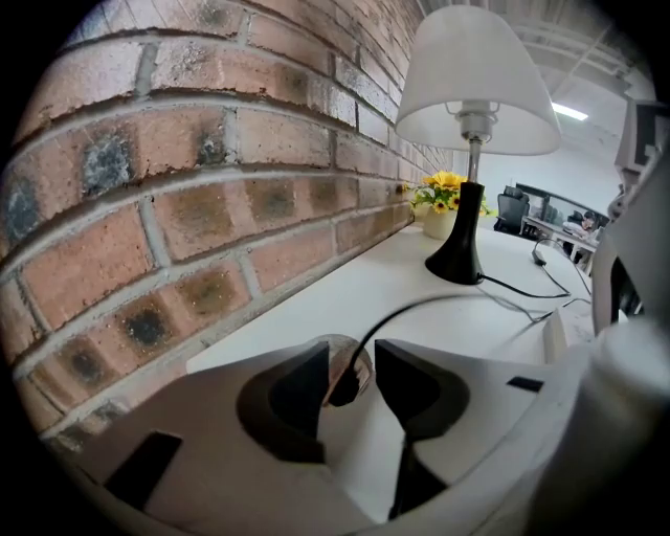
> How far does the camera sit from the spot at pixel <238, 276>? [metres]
Approx. 0.122 metres
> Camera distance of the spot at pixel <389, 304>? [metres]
Approx. 0.163 metres
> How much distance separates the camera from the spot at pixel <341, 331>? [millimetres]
Approx. 132 millimetres
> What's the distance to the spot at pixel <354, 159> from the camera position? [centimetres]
Approx. 20.6 centimetres
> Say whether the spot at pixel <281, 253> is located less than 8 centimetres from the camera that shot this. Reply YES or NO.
NO
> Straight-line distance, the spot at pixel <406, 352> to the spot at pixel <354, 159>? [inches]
Approx. 9.4 inches
